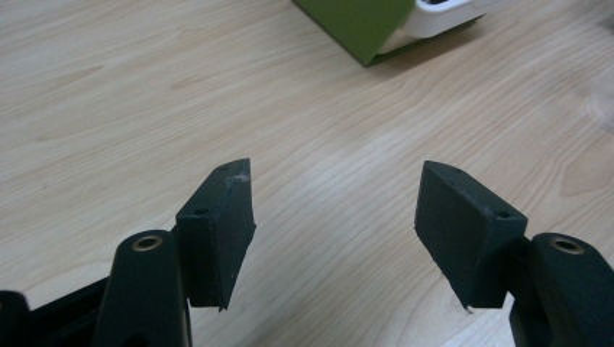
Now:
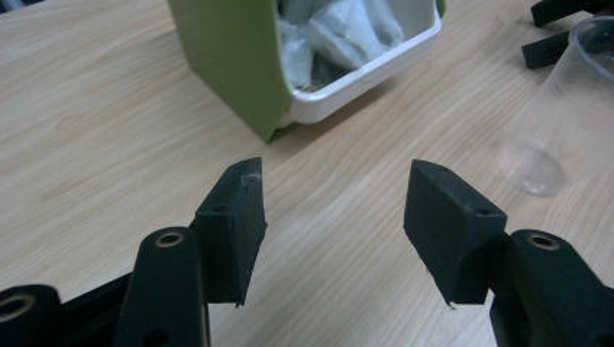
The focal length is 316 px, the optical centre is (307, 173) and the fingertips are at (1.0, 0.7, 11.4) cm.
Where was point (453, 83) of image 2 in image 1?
[542, 37]
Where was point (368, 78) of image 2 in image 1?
[479, 4]
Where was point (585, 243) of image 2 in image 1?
out of view
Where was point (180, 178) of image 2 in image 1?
[288, 85]
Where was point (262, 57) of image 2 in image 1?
out of view
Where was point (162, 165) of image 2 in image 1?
[271, 74]
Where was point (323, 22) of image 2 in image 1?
out of view
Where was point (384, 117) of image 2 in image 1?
[473, 58]
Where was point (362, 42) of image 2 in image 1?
out of view
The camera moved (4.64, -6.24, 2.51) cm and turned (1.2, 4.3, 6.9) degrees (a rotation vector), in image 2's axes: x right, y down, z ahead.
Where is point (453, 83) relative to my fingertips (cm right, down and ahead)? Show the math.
In image 1: (542, 37)
Lens distortion: small
With the camera's turn undone = (542, 37) rotated by (-1.2, -4.3, -6.9) degrees = (489, 27)
Parallax in y = 27 - 83 = -56 px
Pixels from centre = 27 - 173 = -146 px
Depth = (focal length · move down - pixels from centre · move ahead) / parallax = (316 · (-6.24) - (-146) · 2.51) / (-56) = (-1971.84 - (-366.46)) / (-56) = -1605.38 / (-56) = 28.7 cm
Right of the camera ≈ 13.4 cm
Down from the camera ≈ -8.3 cm
Offset = (right, down, depth) - fingertips = (13.4, -8.3, 28.7) - (1.0, 0.7, 11.4) = (12.4, -9.0, 17.3) cm
Between the fingers? no
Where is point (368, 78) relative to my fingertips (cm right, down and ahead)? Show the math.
In image 1: (479, 4)
Lens distortion: small
With the camera's turn undone = (479, 4) rotated by (-1.2, -4.3, -6.9) degrees = (428, 1)
Parallax in y = 1 - 78 = -77 px
Pixels from centre = 1 - 173 = -172 px
Depth = (focal length · move down - pixels from centre · move ahead) / parallax = (316 · (-6.24) - (-172) · 2.51) / (-77) = (-1971.84 - (-431.72)) / (-77) = -1540.12 / (-77) = 20.0 cm
Right of the camera = (x - centre x) · depth / focal length = (368 - 307) · 20.0 / 316 = 3.9 cm
Down from the camera = (y - centre y) · depth / focal length = (78 - 173) · 20.0 / 316 = -6.0 cm
Offset = (right, down, depth) - fingertips = (3.9, -6.0, 20.0) - (1.0, 0.7, 11.4) = (2.9, -6.7, 8.6) cm
Between the fingers? no
